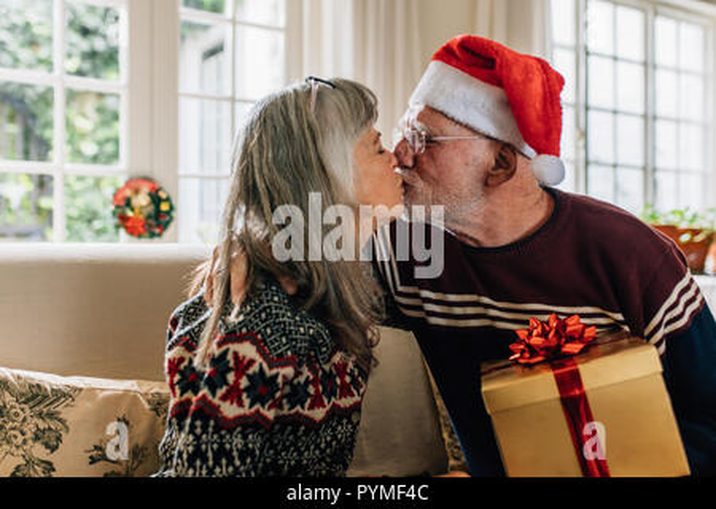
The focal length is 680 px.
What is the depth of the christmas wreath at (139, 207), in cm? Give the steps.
Endpoints: (112, 207), (174, 207)
Physical span ≈ 24.7 cm
Span in the image = 174 − 112 = 62 px
Depth = focal length × physical span ÷ span in the image = 680 × 24.7 ÷ 62 = 270.9 cm
